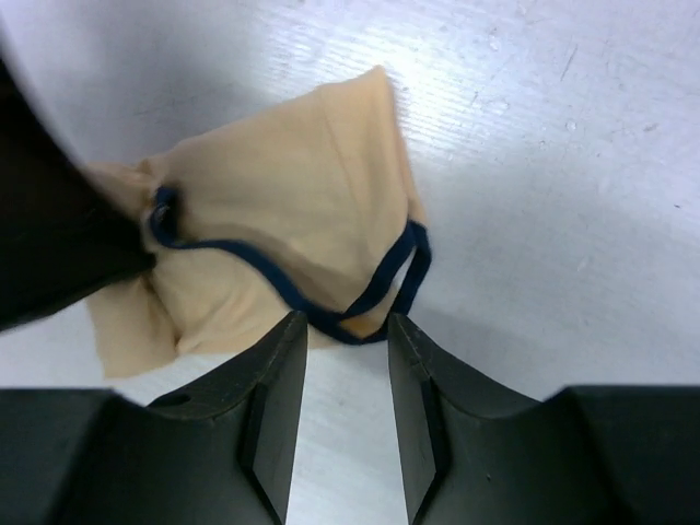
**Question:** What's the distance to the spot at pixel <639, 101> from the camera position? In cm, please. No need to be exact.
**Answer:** 15 cm.

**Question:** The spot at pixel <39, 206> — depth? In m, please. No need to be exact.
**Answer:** 0.13 m.

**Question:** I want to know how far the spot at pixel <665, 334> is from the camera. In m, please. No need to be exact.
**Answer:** 0.16 m.

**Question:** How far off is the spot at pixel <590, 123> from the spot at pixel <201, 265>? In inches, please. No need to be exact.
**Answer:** 6 in.

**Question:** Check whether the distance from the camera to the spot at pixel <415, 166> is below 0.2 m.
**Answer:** Yes.

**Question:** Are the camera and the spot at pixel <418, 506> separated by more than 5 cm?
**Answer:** Yes.

